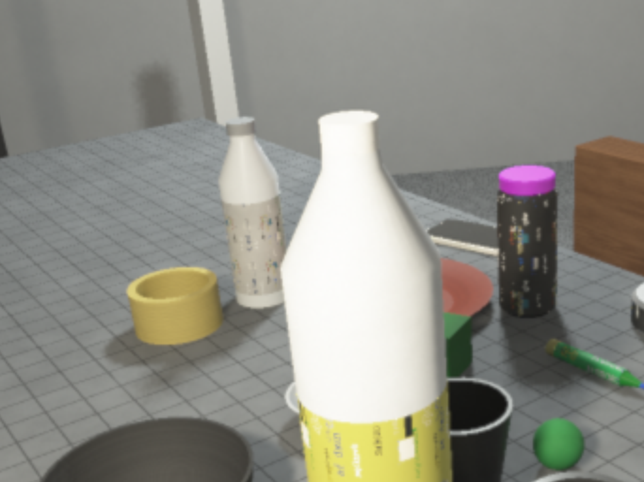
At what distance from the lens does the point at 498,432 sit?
615mm

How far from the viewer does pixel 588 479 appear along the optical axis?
0.634 meters

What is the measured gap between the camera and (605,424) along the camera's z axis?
73.8cm

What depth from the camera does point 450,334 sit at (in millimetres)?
816

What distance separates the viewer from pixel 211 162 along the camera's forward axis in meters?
1.617

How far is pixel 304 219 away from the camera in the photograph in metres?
0.493

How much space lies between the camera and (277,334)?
963 mm
